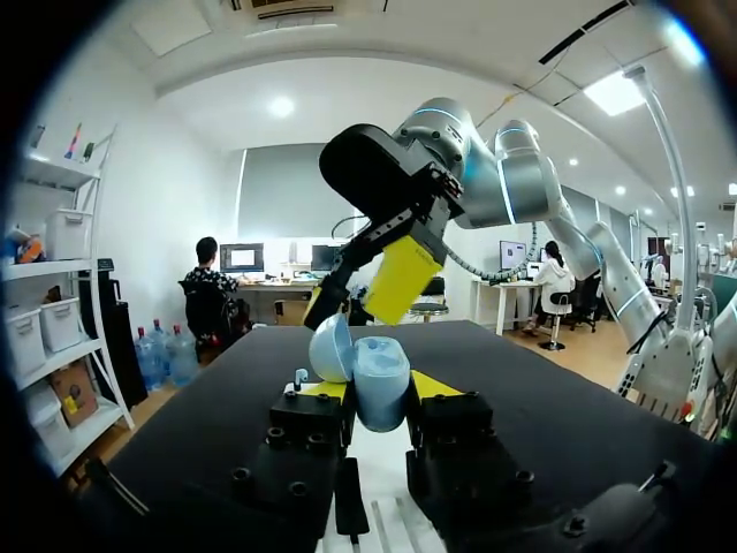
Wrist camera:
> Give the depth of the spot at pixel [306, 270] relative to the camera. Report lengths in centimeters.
278.3 cm
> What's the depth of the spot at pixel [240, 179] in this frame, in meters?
2.684 m
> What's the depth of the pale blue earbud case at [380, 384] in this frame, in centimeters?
9.9 cm
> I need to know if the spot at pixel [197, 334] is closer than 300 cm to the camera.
Yes
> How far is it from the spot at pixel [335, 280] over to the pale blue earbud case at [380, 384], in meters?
0.122 m
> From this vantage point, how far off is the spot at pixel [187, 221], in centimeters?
195.9 cm
